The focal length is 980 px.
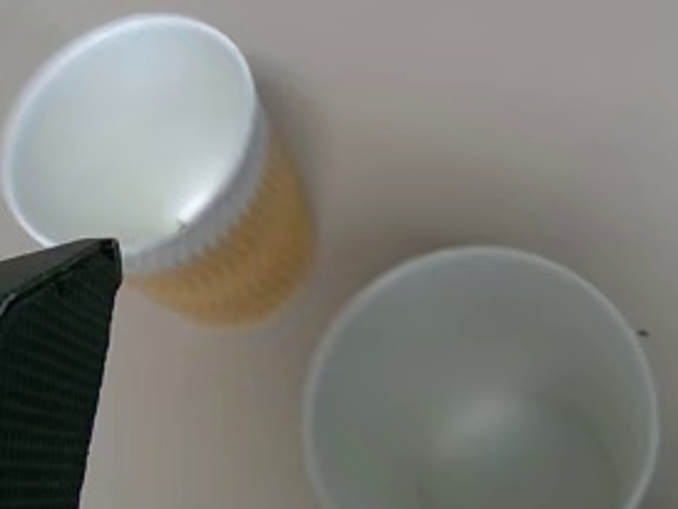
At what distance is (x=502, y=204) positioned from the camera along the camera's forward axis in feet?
1.03

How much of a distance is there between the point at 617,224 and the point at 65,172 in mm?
165

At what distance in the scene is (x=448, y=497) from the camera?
11.04 inches

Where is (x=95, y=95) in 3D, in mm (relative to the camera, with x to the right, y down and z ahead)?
(-70, -46, 279)

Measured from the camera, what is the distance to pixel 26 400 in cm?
7.8

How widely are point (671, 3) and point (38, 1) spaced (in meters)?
0.25

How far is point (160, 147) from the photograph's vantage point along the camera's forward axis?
10.98 inches

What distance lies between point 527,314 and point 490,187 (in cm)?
9.5

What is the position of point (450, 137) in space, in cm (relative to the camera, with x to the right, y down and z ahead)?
(3.7, -3.9, 32.9)

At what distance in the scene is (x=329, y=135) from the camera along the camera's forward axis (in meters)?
0.34

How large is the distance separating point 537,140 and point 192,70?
0.12 meters

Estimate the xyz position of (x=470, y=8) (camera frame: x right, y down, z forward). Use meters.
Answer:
(0.047, -0.088, 0.346)

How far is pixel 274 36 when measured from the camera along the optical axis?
0.37m

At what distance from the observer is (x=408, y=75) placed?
343mm

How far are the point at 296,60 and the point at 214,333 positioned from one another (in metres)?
0.11

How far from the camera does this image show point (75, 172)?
27.7 cm

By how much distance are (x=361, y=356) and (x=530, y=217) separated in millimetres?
103

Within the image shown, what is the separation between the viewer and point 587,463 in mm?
272
